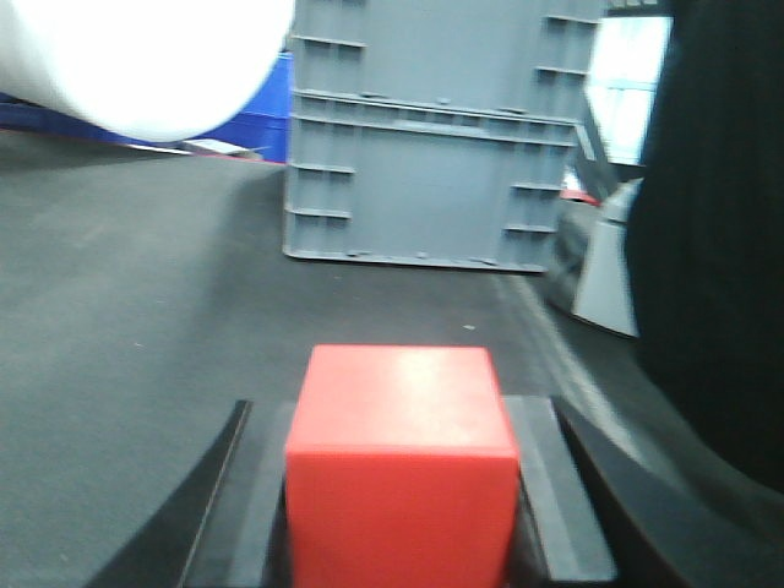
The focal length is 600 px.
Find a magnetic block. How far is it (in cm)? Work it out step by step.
Location: (402, 458)
Opposite edges: (286, 466), (518, 466)
Span in pixels = 518 - 286 = 232 px
Actual span: about 3.4 cm
Distance from the camera = focal length * actual span / span in pixels = 600 * 3.4 / 232 = 8.8 cm
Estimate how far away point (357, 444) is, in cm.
8.6
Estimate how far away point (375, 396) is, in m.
0.099
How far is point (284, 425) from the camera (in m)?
0.103
